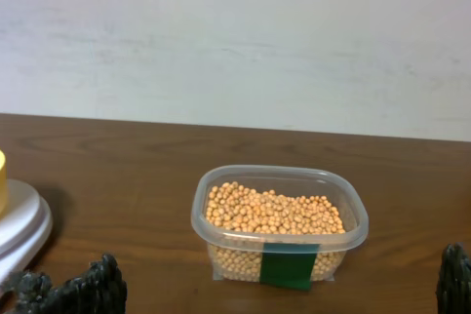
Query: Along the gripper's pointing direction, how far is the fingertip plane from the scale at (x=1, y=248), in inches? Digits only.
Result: 5.6
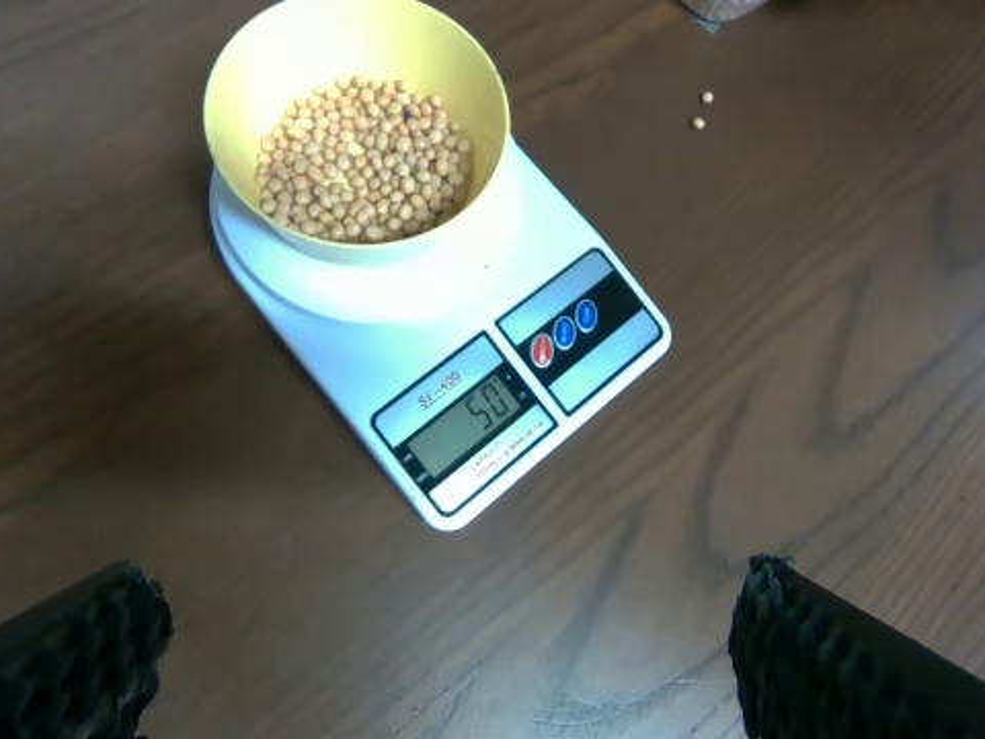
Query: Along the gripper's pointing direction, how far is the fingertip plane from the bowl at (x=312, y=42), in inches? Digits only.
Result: 9.6
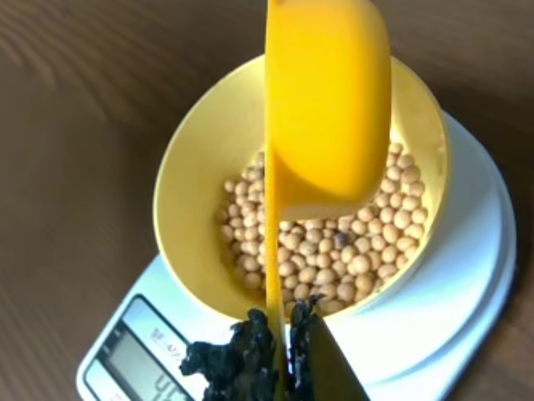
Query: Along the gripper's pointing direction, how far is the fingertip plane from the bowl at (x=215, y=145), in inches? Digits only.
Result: 6.0
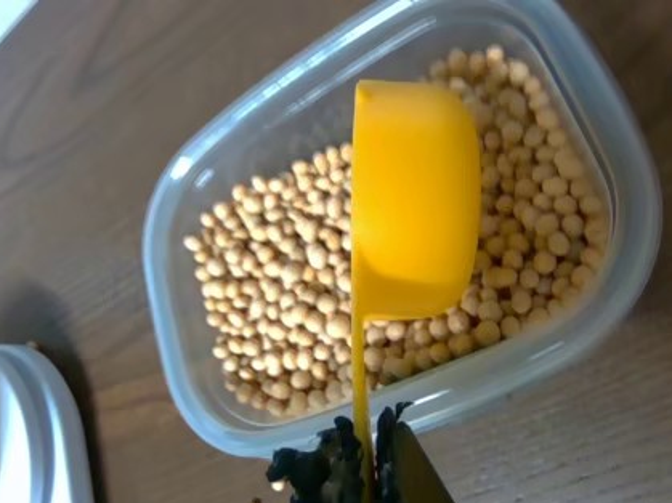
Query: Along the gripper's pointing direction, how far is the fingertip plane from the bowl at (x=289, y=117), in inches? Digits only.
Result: 4.6
